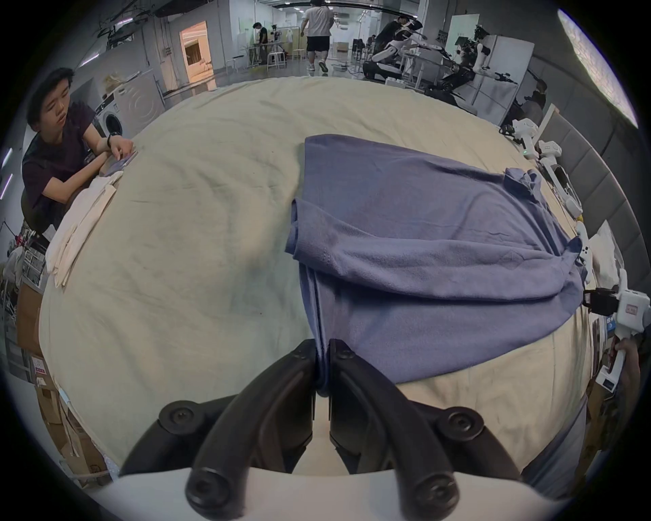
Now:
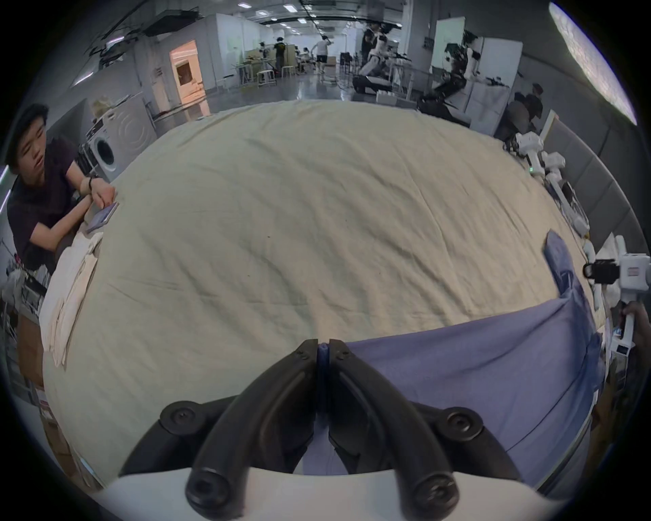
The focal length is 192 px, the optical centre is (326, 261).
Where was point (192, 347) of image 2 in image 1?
[199, 224]
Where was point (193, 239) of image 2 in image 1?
[212, 160]
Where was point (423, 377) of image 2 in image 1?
[394, 245]
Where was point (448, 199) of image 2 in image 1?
[426, 146]
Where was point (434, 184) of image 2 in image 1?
[416, 136]
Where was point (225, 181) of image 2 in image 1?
[241, 127]
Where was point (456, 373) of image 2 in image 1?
[427, 254]
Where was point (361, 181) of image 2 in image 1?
[351, 127]
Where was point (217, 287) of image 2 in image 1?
[229, 183]
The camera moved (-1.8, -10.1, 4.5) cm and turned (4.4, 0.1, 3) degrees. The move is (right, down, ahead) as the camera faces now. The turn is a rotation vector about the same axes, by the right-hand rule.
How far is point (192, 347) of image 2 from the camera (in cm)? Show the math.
Same point in image 1: (199, 224)
Lens distortion: too large to triangulate
Depth ≈ 14.0 cm
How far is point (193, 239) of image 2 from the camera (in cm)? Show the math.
Same point in image 1: (212, 160)
Lens distortion: too large to triangulate
Depth ≈ 20.3 cm
